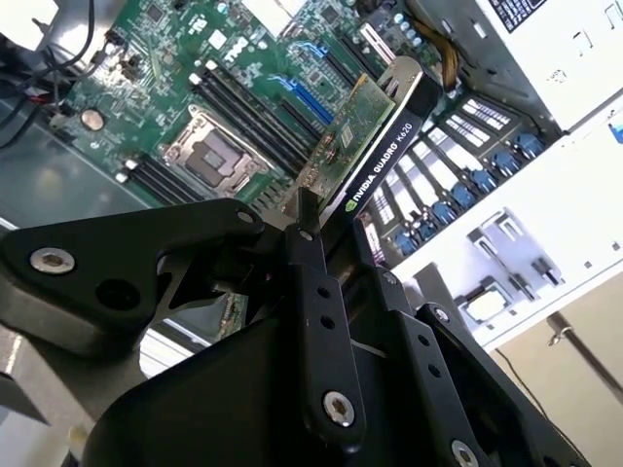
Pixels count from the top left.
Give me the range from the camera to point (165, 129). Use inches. 15.5 inches.
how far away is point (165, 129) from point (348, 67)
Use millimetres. 194 millimetres.
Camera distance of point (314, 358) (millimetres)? 73 millimetres.
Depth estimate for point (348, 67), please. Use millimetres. 370 millimetres.
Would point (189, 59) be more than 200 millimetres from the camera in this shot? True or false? True.
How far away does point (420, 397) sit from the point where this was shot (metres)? 0.074 metres.
